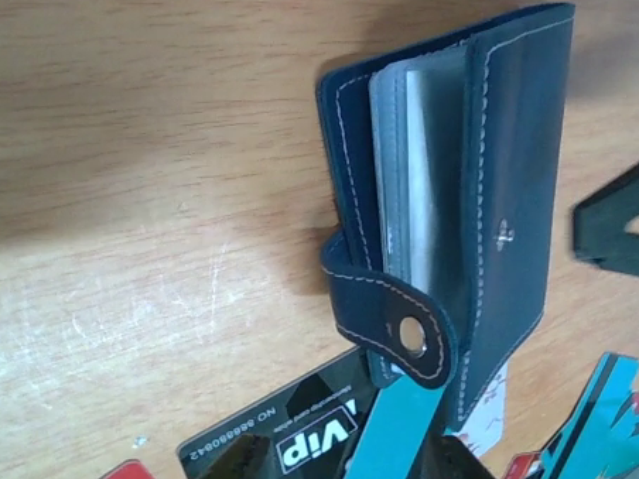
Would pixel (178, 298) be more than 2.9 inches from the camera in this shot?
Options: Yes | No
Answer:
Yes
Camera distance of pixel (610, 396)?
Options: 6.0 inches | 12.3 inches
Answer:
12.3 inches
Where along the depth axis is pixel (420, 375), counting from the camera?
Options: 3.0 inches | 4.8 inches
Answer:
4.8 inches
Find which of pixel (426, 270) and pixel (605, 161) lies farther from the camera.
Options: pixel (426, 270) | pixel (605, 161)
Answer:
pixel (605, 161)
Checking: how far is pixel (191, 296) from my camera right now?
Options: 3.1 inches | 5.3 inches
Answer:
5.3 inches
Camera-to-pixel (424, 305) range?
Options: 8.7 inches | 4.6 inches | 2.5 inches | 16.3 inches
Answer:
4.6 inches
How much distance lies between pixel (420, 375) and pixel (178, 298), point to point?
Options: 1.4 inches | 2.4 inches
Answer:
2.4 inches
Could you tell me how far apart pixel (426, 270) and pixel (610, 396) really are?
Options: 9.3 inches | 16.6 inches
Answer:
9.3 inches
